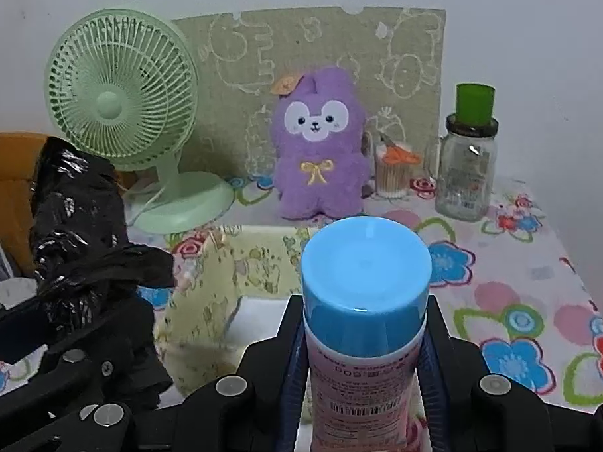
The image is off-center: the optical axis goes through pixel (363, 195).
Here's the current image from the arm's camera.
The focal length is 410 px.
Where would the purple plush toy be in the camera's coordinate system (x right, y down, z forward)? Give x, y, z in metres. (-0.053, -0.050, 0.554)
